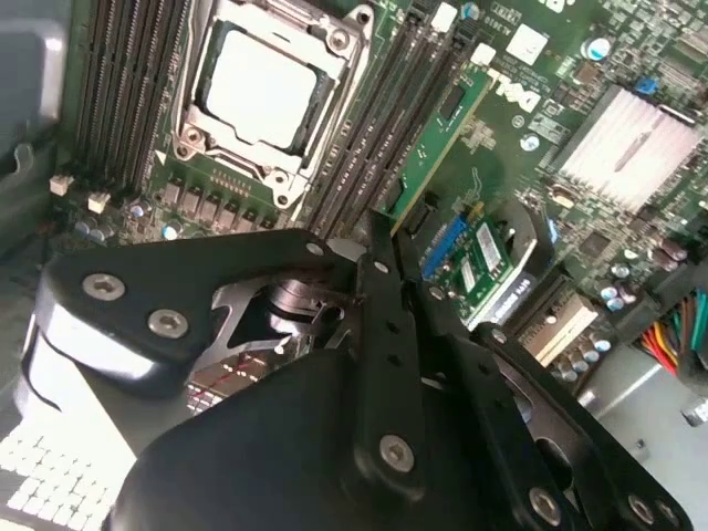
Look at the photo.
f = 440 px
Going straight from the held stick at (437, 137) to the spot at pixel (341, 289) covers 0.08 m.
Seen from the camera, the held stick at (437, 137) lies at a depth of 0.16 m.
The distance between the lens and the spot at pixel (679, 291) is 0.21 m.
